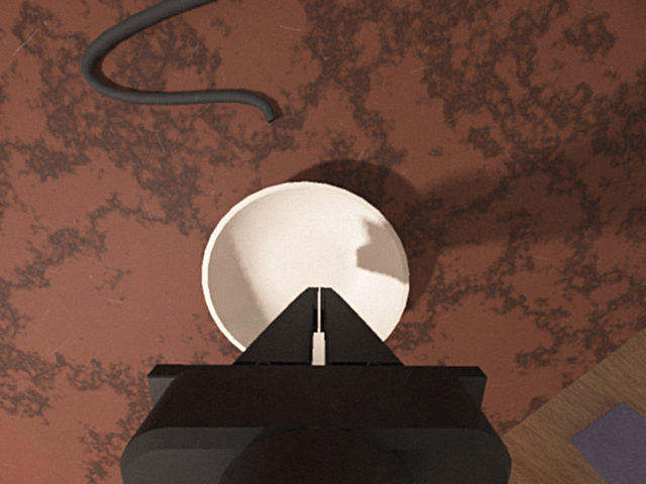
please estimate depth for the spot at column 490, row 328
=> 20.4 cm.
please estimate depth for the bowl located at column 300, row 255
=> 18.5 cm.
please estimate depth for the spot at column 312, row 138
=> 16.8 cm.
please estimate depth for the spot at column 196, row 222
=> 18.4 cm.
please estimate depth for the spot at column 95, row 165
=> 17.4 cm.
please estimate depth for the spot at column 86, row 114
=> 16.6 cm.
